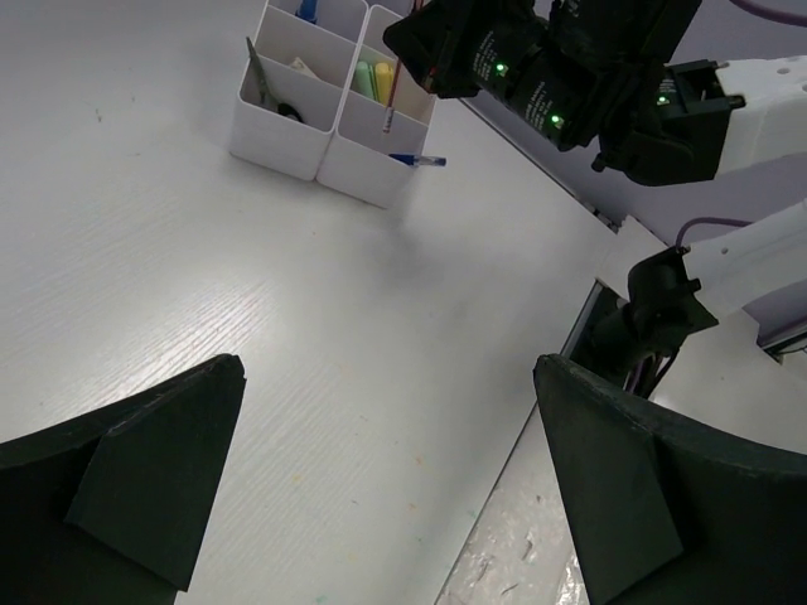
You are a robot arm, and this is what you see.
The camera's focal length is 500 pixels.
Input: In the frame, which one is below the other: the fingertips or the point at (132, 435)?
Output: The point at (132, 435)
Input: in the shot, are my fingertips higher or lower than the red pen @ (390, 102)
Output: Lower
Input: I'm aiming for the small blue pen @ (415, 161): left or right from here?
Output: Right
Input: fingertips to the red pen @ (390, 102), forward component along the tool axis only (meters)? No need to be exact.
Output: 0.41m
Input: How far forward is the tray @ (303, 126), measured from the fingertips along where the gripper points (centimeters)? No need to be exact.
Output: 35cm
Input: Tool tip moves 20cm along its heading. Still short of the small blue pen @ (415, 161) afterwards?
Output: Yes
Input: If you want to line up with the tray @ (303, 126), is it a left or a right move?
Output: Left
